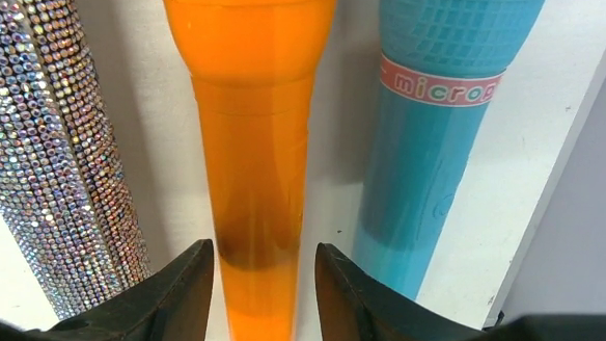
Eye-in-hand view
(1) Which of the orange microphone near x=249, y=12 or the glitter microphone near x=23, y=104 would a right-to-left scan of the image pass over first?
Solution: The orange microphone.
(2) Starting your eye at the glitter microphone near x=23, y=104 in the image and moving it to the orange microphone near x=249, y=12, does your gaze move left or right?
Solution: Right.
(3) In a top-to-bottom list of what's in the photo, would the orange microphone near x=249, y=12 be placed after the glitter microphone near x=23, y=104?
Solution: No.
